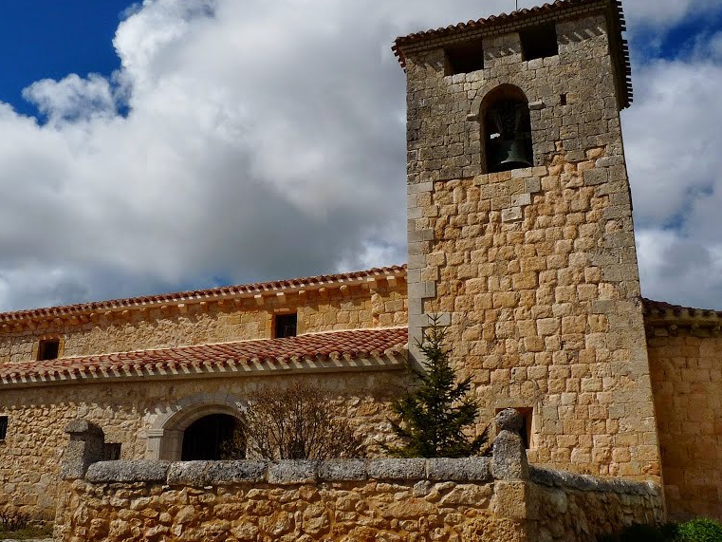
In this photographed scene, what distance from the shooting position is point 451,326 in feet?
40.4

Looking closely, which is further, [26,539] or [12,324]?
[12,324]

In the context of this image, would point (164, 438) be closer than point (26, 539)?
No

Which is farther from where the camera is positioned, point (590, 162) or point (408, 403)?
point (590, 162)

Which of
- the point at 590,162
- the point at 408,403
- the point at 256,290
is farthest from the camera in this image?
the point at 256,290

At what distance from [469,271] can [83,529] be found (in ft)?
24.0

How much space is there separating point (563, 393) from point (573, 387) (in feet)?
0.60

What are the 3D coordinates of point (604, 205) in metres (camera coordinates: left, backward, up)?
(-4.07, -12.17, 1.10)

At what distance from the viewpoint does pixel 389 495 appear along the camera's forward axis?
23.5 ft

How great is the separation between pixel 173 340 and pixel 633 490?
10608 mm

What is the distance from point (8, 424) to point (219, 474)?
8938mm

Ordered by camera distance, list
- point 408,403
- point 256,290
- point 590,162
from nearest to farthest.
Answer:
point 408,403 < point 590,162 < point 256,290

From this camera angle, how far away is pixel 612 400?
11159mm

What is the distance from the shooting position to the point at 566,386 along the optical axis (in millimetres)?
11455

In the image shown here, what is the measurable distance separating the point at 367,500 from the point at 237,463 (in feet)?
4.79

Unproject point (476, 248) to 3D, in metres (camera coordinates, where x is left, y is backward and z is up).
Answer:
(-2.02, -12.67, 0.40)

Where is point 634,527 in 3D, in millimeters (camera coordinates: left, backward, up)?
(-3487, -9363, -3269)

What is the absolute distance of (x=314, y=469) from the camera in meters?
7.41

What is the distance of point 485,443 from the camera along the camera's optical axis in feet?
36.2

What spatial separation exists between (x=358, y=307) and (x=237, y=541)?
317 inches

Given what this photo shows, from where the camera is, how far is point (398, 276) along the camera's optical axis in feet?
47.5

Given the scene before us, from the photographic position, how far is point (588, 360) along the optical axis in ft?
37.5

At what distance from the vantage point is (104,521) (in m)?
7.91
